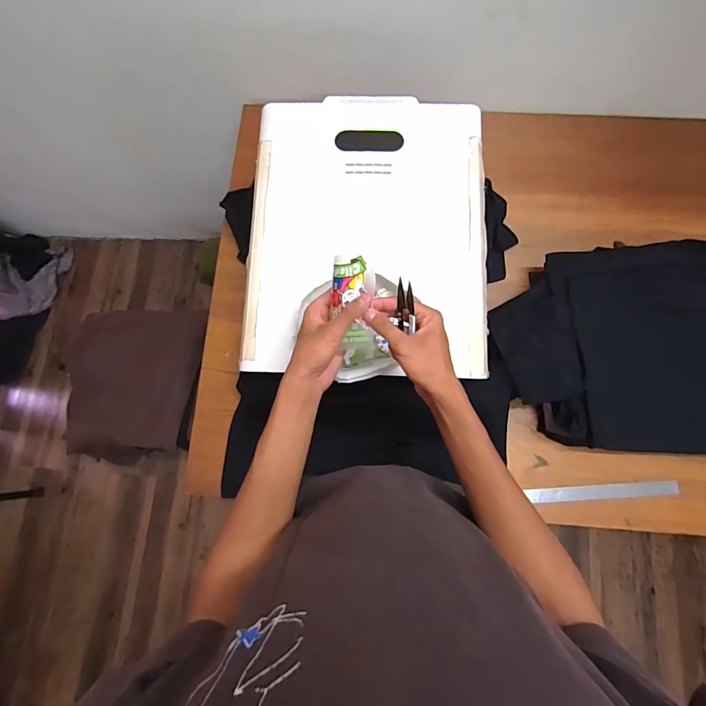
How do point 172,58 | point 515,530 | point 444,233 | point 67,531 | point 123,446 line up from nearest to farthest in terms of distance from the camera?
point 515,530 < point 444,233 < point 123,446 < point 67,531 < point 172,58

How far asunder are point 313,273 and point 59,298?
1.645 meters

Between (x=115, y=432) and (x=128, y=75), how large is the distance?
1527 mm

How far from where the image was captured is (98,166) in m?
1.723

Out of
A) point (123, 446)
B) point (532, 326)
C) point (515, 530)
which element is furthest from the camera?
point (123, 446)

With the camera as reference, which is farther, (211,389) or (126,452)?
(126,452)

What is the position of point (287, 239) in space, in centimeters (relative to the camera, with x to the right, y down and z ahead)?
(-11.4, -19.7, 65.9)

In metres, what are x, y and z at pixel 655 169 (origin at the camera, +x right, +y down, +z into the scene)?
(0.684, -0.416, 0.859)

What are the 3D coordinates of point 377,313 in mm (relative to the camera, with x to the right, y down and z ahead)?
(29, -47, 448)

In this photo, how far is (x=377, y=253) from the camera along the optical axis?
0.659m

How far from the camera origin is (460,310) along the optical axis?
0.623 metres

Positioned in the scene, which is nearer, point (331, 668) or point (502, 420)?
point (331, 668)

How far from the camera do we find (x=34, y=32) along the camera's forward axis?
4.602ft

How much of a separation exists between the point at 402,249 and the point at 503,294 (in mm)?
267

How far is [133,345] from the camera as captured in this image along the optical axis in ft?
3.169

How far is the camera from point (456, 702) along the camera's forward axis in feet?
0.625

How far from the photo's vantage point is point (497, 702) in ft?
0.622

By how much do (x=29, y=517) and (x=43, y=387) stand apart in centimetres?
51.3

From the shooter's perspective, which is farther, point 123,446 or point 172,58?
point 172,58

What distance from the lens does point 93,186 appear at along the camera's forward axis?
5.745 ft

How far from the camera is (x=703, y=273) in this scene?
688 mm

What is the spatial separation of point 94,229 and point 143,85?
68.1 centimetres

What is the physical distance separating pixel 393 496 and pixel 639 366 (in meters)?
0.587
